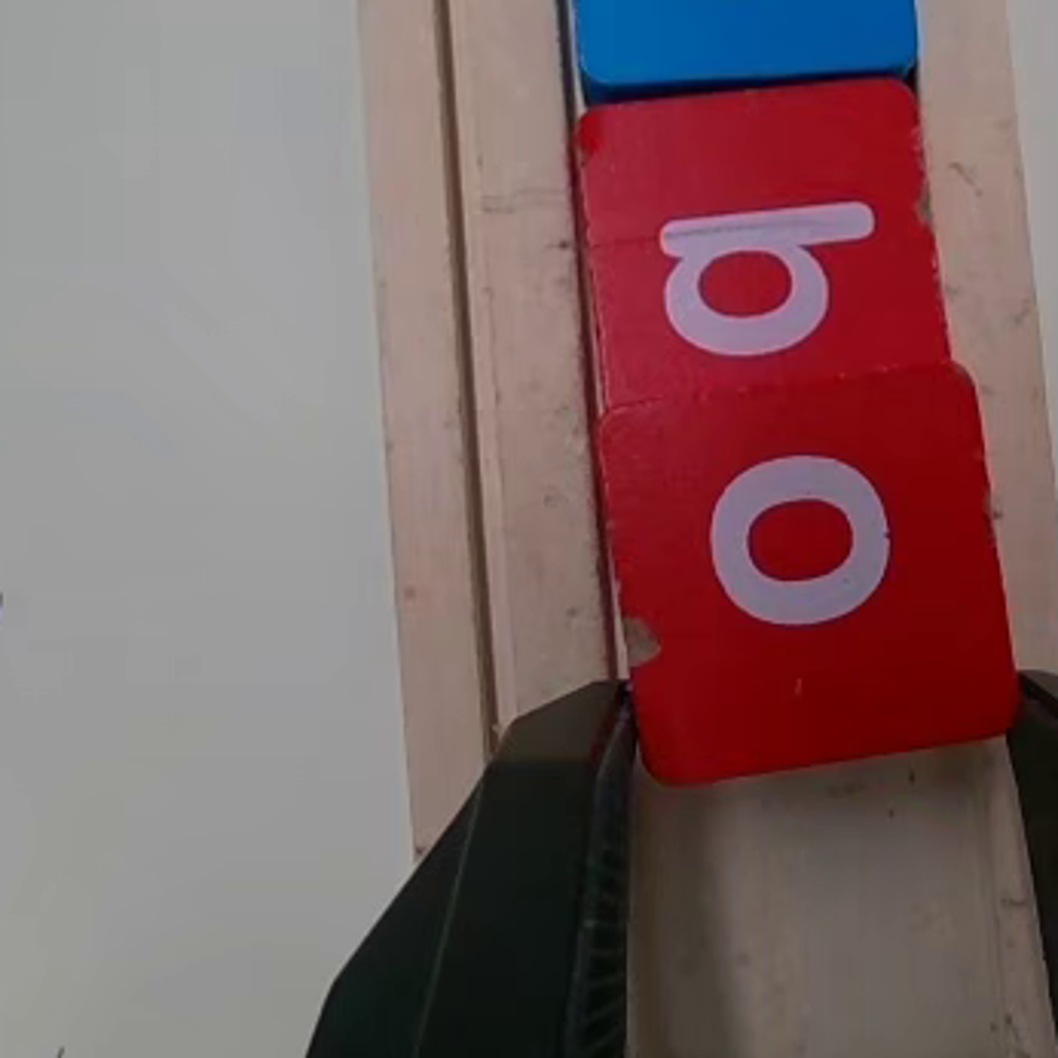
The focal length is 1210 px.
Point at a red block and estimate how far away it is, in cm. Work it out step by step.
Position in the image: (756, 221)
Opposite edges: (587, 259), (924, 216)
Size in pixels = sqrt((924 - 587)**2 + (259 - 216)**2) = 340 px
Real size ~ 3.1 cm
Depth = focal length * real size / size in pixels = 1210 * 3.1 / 340 = 11.0 cm
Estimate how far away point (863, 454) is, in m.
0.093
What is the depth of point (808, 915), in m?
0.114
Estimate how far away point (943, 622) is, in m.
0.093
